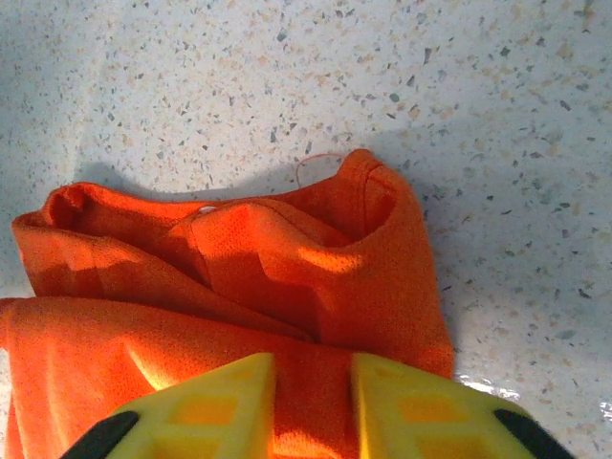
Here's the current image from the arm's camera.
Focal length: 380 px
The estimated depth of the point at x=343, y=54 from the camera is 128 mm.
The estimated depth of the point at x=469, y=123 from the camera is 112 mm.
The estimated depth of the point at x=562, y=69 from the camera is 100 mm.
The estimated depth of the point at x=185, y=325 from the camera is 120 mm.
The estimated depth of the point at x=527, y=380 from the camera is 111 mm.
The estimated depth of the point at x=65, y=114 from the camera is 205 mm.
